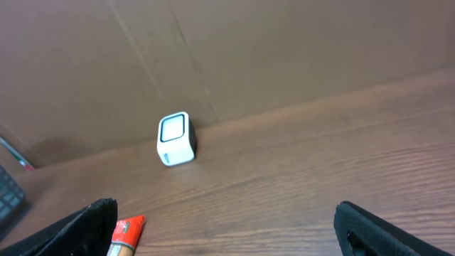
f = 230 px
How far apart are the fingertips and the orange package? Report lengths in centimetres. Answer in JSON.
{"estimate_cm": 42.2}
